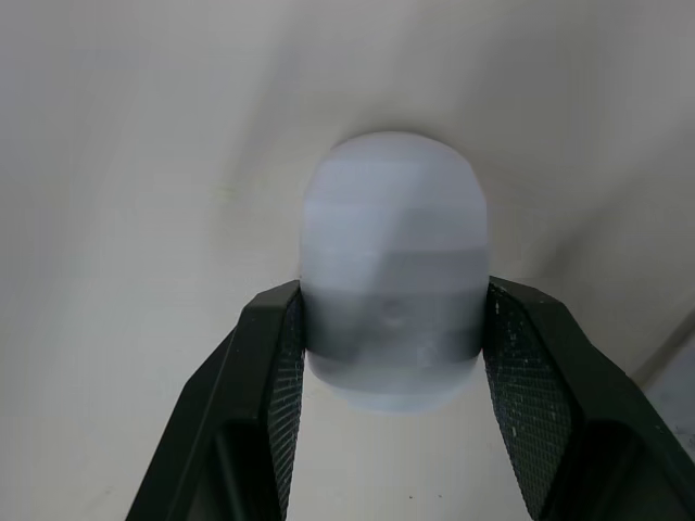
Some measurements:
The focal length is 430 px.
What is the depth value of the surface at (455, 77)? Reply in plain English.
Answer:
Depth: 3.6 inches.
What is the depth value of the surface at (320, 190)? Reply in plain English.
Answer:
Depth: 3.6 inches.
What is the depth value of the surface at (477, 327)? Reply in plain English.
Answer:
Depth: 3.4 inches.
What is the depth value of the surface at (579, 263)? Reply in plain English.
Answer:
Depth: 4.0 inches.
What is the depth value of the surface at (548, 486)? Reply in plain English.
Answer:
Depth: 2.5 inches.
